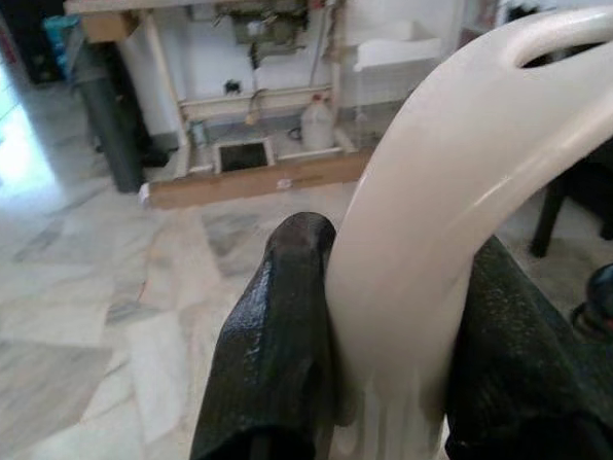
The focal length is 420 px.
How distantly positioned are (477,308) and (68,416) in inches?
41.76

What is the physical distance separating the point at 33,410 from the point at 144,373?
0.23 m

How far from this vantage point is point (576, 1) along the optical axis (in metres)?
1.00

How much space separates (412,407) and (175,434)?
3.028 ft

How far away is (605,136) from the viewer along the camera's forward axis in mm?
65

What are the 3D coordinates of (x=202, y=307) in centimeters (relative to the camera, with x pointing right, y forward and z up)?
(-28.5, 113.4, -20.9)

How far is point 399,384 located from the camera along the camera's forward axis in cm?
6.3

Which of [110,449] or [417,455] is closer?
[417,455]

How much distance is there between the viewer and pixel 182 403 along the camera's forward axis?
907mm

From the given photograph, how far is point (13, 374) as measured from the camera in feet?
3.22

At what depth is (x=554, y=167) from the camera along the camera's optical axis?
6.5 cm

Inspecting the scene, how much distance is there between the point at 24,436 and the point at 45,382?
0.12 metres

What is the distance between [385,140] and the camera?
63 millimetres

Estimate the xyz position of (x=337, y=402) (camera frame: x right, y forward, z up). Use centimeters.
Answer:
(0.5, 7.1, -2.9)

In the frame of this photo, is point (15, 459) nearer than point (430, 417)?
No

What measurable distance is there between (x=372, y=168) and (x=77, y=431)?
102.9 cm

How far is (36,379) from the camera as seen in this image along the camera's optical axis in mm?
968

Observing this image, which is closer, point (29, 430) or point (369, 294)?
point (369, 294)

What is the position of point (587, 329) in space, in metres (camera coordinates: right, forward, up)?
(0.569, 0.838, -0.202)

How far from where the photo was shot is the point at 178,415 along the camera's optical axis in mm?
886

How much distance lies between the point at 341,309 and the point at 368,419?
0.02 meters
